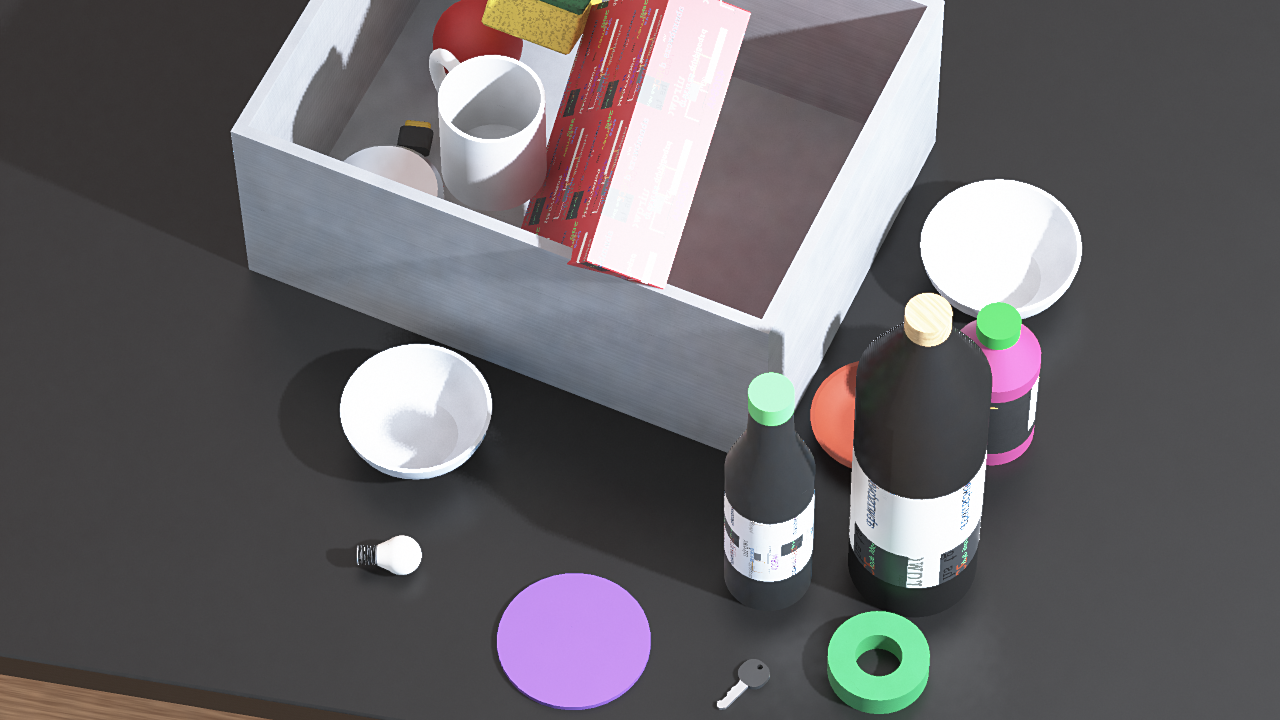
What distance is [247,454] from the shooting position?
11.874 feet

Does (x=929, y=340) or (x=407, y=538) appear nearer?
(x=929, y=340)

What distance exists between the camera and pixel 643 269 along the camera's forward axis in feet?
11.419

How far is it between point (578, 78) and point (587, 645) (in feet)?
1.306

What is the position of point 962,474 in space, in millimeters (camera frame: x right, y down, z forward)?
(210, 74, 3403)

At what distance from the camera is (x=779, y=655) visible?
11.579 feet

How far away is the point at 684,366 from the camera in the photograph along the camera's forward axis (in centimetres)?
354.7

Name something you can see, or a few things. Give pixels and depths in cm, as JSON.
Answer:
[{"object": "mug", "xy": [490, 129], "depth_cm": 363.1}, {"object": "box", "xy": [635, 132], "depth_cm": 348.1}]

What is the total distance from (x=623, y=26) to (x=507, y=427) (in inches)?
11.52

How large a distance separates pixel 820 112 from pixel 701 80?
28.3 cm

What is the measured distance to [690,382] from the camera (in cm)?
356.1

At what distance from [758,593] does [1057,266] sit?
0.343m

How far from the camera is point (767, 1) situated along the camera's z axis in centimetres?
368.9

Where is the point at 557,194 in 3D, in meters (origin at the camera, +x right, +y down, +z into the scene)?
(-0.056, -0.113, 3.576)

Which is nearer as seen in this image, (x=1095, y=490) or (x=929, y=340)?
(x=929, y=340)

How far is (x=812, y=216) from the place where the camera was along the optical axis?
12.196 feet

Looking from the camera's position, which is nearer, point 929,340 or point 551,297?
point 929,340

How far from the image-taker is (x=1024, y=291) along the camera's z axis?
3.680 metres
